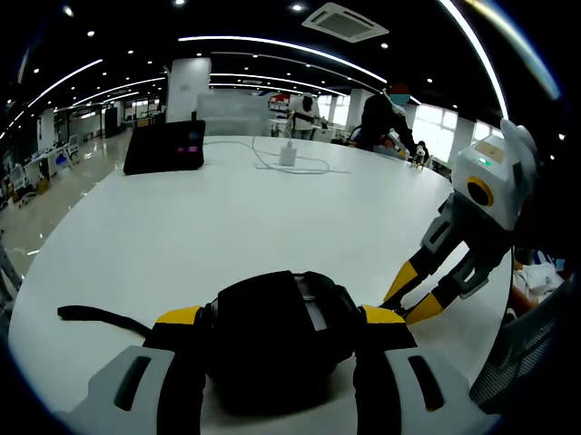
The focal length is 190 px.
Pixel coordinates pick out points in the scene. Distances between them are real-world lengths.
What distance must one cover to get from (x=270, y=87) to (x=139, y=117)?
4.324 meters

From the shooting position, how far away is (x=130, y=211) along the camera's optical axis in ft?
0.827

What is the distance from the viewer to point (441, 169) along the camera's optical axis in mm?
3843

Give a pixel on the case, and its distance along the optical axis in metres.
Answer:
(277, 336), 0.067 metres

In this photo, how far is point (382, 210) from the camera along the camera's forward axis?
1.253ft

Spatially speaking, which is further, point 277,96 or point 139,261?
point 277,96

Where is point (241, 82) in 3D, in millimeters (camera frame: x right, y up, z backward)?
(-1441, 4603, -5121)

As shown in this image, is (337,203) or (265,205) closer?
(265,205)

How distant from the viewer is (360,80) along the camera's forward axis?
4331mm

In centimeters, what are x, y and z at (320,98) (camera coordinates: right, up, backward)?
(123.0, 417.8, -554.6)

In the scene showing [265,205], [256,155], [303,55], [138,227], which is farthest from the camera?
[303,55]

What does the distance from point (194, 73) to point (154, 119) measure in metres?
1.772

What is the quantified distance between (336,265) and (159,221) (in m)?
0.257

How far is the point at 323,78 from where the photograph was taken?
16.967 ft

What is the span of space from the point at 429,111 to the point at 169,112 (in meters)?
7.640

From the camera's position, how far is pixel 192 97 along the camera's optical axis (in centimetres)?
379.2

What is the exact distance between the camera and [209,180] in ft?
1.286

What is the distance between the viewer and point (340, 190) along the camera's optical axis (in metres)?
0.443
